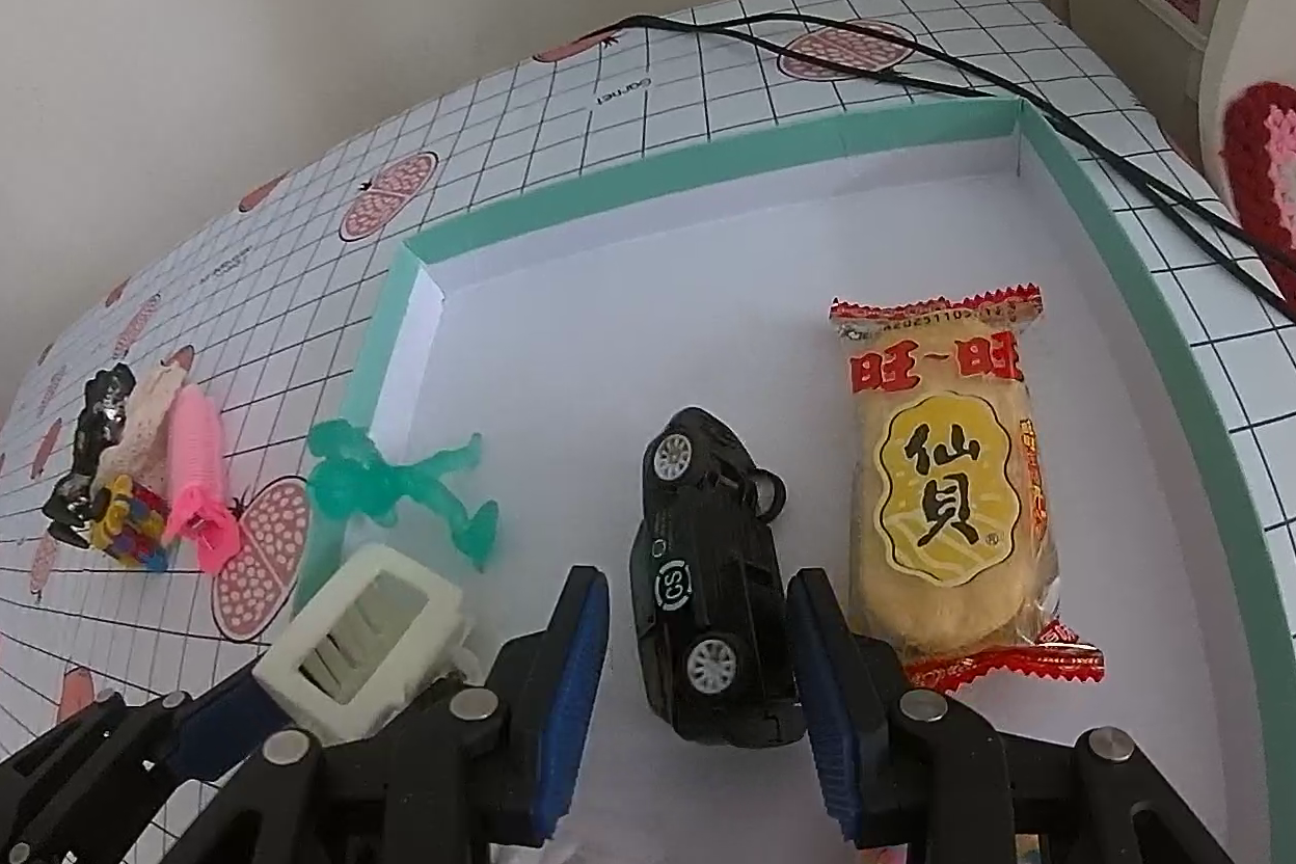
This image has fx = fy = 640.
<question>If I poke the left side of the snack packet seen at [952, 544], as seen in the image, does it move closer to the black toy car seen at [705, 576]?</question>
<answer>no</answer>
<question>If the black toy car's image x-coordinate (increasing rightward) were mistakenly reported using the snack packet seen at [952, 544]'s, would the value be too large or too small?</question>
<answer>too large</answer>
